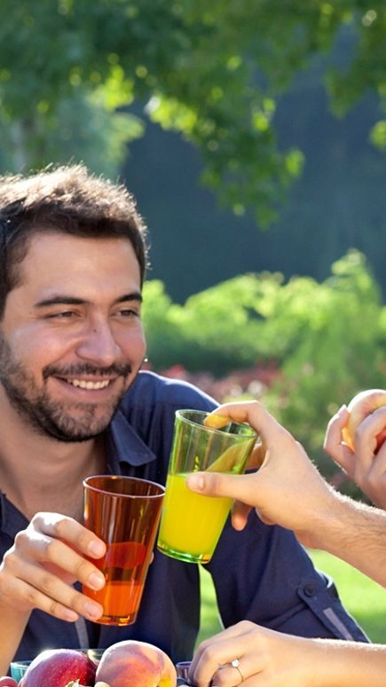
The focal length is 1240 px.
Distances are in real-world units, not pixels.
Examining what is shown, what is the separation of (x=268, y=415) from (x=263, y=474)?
0.45 ft

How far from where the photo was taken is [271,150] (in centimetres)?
1229

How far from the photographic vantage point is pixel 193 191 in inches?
2345

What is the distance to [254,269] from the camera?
2138 inches

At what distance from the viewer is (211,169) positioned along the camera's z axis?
1190 cm

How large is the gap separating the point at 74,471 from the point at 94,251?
0.57 m

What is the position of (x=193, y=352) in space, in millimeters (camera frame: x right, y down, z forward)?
(12, 127, 16891)

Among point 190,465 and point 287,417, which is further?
point 287,417

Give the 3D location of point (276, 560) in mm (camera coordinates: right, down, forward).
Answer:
(203, 528, 3006)

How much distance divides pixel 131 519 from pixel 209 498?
0.22 metres

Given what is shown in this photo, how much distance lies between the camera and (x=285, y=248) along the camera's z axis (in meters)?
54.1

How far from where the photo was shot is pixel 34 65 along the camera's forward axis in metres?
10.2

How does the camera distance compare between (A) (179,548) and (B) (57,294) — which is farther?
(B) (57,294)

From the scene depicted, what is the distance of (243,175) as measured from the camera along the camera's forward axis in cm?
1204

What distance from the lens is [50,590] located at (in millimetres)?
2221

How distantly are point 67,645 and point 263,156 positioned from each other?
9480 mm

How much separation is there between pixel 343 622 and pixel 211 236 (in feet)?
176

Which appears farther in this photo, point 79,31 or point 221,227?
point 221,227

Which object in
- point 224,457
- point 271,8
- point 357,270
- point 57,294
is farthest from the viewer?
point 357,270

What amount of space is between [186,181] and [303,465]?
57283mm

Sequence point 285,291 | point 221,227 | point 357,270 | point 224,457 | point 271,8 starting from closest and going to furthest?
1. point 224,457
2. point 271,8
3. point 357,270
4. point 285,291
5. point 221,227

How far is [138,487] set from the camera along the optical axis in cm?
231

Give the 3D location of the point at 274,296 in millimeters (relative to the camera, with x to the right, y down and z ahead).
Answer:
(1024, -585, 15508)
